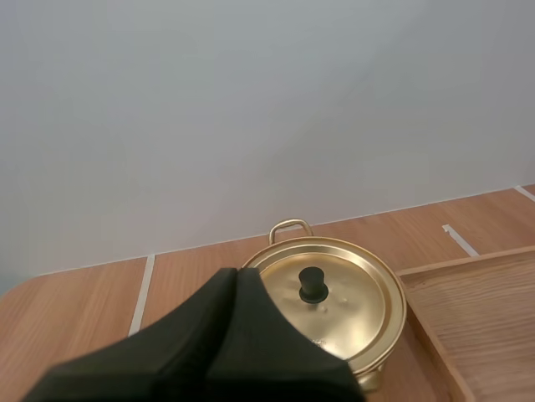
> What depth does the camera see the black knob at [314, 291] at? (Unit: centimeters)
29.9 cm.
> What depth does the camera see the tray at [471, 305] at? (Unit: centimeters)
35.6 cm.
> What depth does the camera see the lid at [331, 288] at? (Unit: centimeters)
31.5 cm.
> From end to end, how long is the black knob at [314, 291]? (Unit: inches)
1.3 in.
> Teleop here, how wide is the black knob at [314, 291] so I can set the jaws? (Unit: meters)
0.022 m.
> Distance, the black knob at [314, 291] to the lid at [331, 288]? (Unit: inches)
1.0 in.
